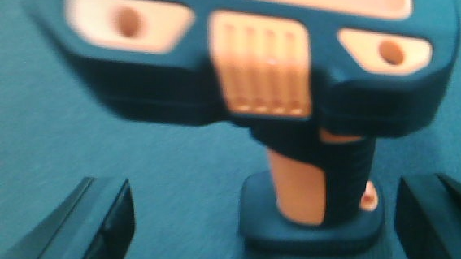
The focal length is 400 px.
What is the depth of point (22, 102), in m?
0.326
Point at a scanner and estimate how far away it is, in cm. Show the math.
Pixel: (268, 34)
Opposite edges: (53, 44), (437, 107)
Size in the image = √((437 − 53)² + (107 − 44)²) = 389 px
Real size ≈ 8.0 cm
Depth = focal length × real size ÷ size in the image = 400 × 8.0 ÷ 389 = 8.2 cm
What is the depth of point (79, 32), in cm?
7.8
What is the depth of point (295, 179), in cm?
16.8
